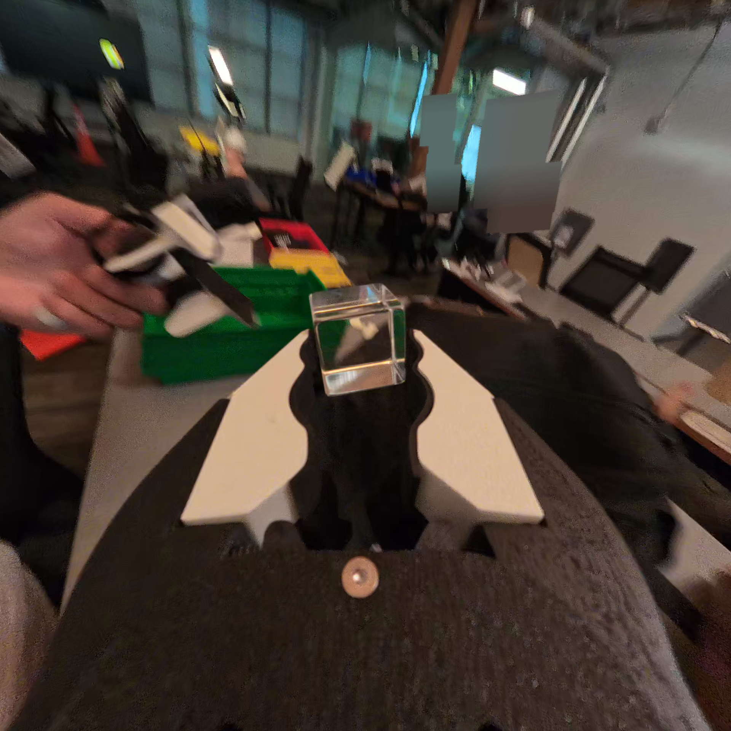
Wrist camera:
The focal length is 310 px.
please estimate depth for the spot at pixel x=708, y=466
Somewhere near 4.1 feet.
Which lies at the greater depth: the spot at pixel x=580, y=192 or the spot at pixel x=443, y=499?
The spot at pixel x=580, y=192.
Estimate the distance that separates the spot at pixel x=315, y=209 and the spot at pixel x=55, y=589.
They're about 17.6 feet apart.
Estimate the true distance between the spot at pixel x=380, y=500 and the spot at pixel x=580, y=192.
17.7 feet or so.
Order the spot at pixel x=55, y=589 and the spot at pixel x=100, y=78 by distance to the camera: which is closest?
The spot at pixel x=55, y=589 is closer.
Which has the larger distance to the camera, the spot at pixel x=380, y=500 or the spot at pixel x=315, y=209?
The spot at pixel x=315, y=209 is the farther one.
